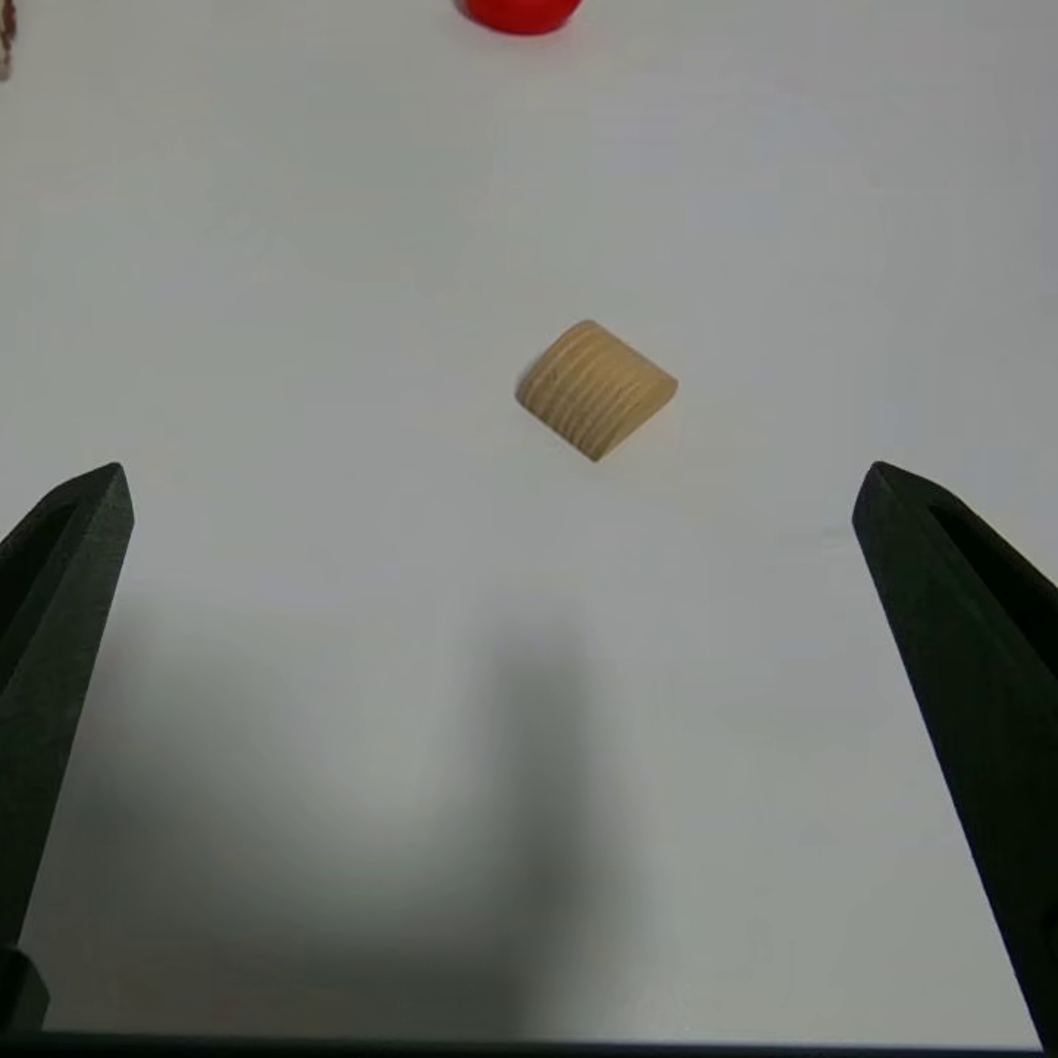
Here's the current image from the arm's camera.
The breadth of the wooden plug is about 1.3 in.
